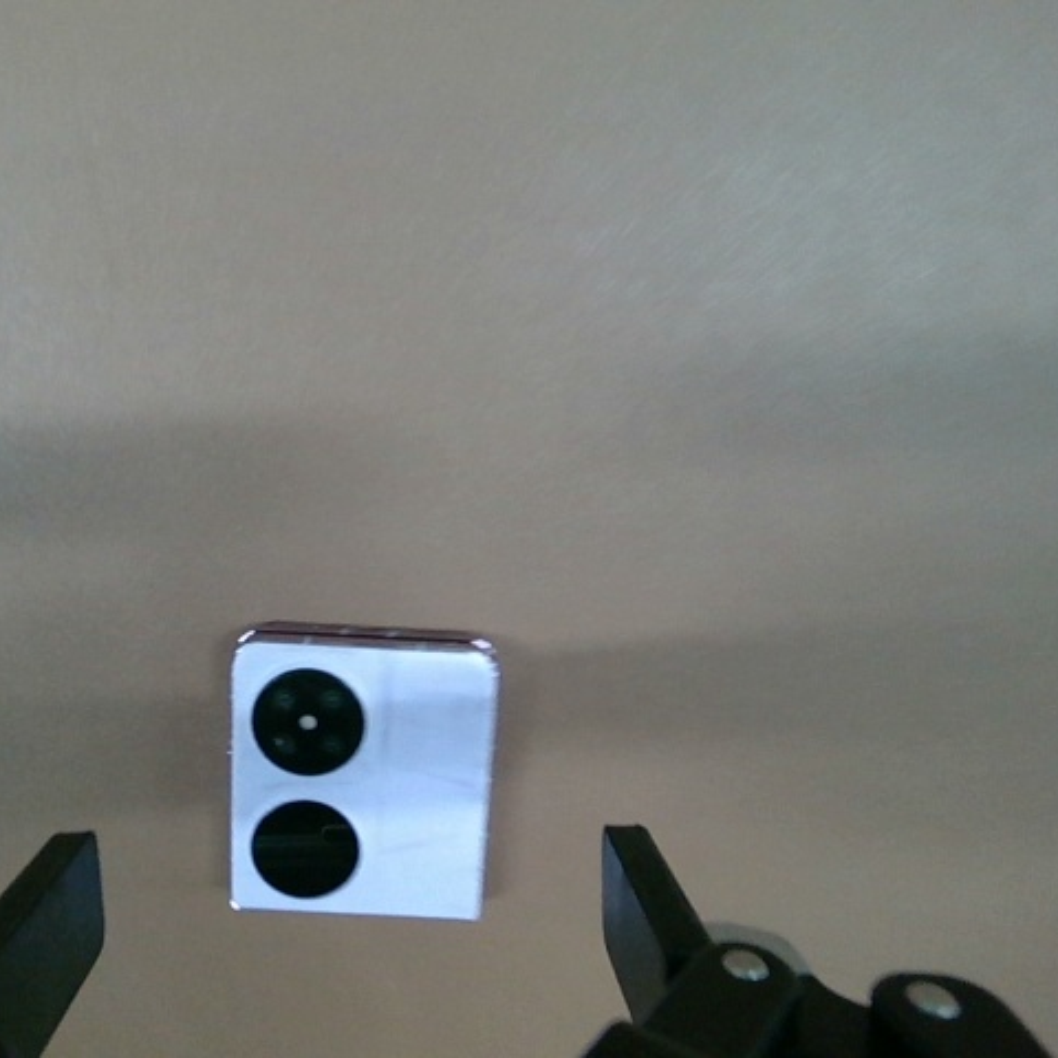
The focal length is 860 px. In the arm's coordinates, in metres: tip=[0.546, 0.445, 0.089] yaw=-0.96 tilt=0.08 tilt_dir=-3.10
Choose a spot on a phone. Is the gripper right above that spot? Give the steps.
Phone: pixel (362, 726)
Going straight down, the gripper lands at: (377, 710)
Error right in the image ≈ -0.004 m
Error up in the image ≈ -0.004 m
Image right, in the arm's axes = (cos(yaw), sin(yaw)) = (cos(-0.96), sin(-0.96)) = (0.574, -0.819)
Image up, in the arm's axes = (-sin(yaw), cos(yaw)) = (0.819, 0.574)
Move = error right · image right + error up · image up = -0.004 · (0.574, -0.819) + (-0.004) · (0.819, 0.574) = (-0.006, 0.001) m
Goal = tip + move = (0.546, 0.445) + (-0.006, 0.001) = (0.540, 0.446) m
Length of the move = √((-0.006)² + 0.001²) = 0.006 m
Lined up (within 0.02 m)? 0.006 < 0.02, so yes
